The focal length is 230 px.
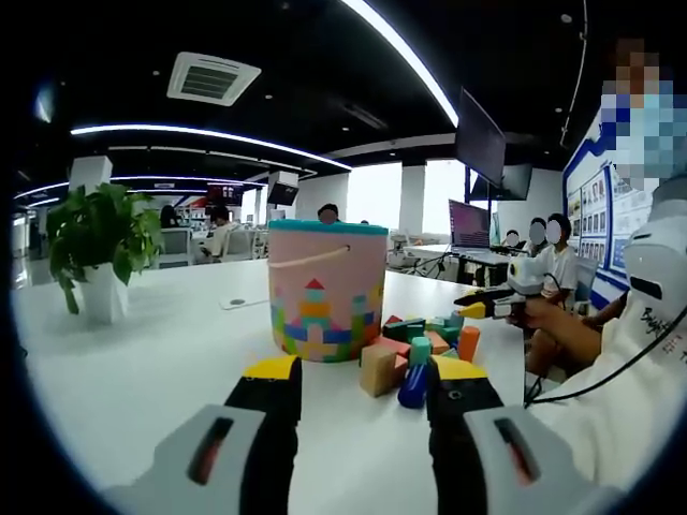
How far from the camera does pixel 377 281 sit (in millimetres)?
327

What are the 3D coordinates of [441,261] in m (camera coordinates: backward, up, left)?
(-0.991, 0.001, -0.381)

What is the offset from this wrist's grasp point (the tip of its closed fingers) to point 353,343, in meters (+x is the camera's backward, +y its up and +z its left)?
(-0.193, -0.071, 0.005)

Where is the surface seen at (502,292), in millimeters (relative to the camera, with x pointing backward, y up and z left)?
(-384, -62, -288)

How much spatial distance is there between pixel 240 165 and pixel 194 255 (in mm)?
4442

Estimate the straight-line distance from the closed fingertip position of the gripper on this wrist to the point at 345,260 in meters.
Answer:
0.175

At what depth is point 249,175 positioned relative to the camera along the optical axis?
6.180m

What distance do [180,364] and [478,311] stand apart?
50.3 cm

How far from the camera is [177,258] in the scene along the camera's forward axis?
6.448ft

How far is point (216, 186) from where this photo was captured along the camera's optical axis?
2780mm

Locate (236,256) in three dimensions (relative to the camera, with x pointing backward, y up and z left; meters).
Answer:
(-2.423, 0.055, 1.457)

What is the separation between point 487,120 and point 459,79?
1.885 m

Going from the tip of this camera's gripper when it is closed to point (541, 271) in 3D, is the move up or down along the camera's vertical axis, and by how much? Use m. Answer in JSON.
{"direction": "up", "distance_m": 0.031}

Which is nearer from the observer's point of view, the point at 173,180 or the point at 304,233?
the point at 304,233

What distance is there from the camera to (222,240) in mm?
2183

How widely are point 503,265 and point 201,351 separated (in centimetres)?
99.0

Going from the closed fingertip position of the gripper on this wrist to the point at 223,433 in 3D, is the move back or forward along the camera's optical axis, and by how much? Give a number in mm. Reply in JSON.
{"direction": "back", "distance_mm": 80}

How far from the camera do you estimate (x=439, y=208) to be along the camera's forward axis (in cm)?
455.5

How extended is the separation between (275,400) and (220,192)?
3.620 m

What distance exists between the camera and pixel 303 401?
221 millimetres

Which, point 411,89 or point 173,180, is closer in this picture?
point 411,89

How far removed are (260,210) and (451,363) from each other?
21.472 ft

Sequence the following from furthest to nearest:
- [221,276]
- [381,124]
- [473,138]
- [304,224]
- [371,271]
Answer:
[381,124] → [473,138] → [221,276] → [371,271] → [304,224]

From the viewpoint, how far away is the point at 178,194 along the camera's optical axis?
4815 mm

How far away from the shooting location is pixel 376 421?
199 mm

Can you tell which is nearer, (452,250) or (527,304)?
(527,304)

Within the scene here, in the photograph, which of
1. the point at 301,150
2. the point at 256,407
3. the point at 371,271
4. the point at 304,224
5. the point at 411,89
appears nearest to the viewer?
the point at 256,407
